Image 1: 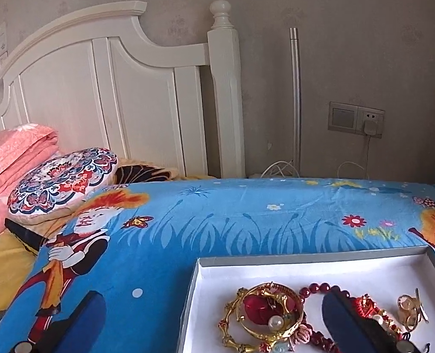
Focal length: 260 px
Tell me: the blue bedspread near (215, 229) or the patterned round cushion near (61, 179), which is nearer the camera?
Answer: the blue bedspread
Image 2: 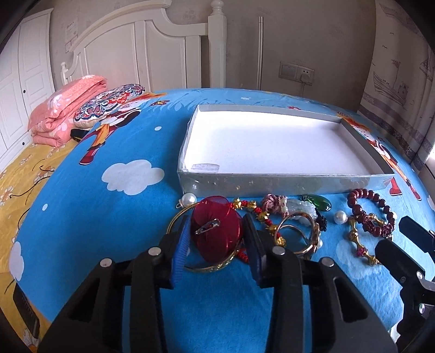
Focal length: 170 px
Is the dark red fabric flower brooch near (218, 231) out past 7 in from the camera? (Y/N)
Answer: N
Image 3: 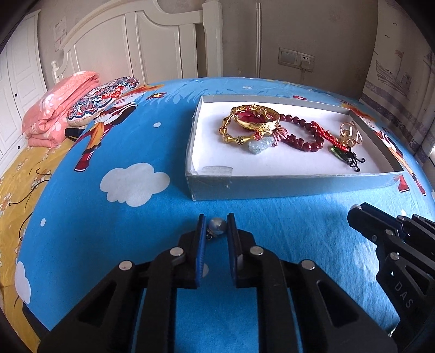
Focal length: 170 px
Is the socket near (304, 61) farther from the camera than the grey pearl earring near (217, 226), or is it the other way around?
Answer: the socket
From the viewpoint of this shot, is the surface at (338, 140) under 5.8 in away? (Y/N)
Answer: N
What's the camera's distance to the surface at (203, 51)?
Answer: roughly 24.7 in
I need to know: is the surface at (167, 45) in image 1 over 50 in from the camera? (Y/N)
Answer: N
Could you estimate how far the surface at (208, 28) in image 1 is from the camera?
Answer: roughly 29.2 in
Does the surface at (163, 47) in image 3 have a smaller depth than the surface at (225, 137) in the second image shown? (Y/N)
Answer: N
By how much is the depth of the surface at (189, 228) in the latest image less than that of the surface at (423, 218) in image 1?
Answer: 8.4 in
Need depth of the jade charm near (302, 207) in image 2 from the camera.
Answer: roughly 5.2 in
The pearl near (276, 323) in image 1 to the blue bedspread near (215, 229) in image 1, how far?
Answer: roughly 7.4 in
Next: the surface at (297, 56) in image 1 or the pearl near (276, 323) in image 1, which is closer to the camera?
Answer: the pearl near (276, 323) in image 1
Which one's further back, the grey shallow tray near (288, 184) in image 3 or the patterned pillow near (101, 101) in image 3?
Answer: the patterned pillow
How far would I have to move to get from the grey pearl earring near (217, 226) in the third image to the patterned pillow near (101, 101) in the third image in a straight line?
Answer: roughly 25.3 in
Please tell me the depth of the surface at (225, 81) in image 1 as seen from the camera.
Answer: roughly 28.7 in
